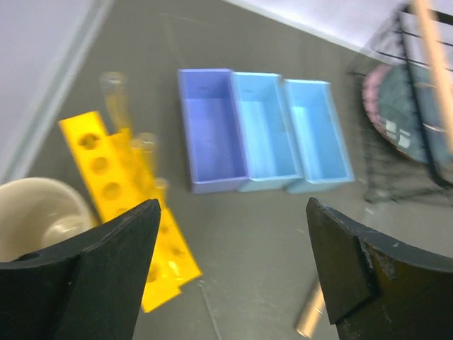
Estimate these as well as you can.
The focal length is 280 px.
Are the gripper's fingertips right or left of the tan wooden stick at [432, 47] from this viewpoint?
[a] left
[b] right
a
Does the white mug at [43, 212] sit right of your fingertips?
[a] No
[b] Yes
a
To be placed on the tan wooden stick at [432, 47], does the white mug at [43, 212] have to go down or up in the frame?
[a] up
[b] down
a
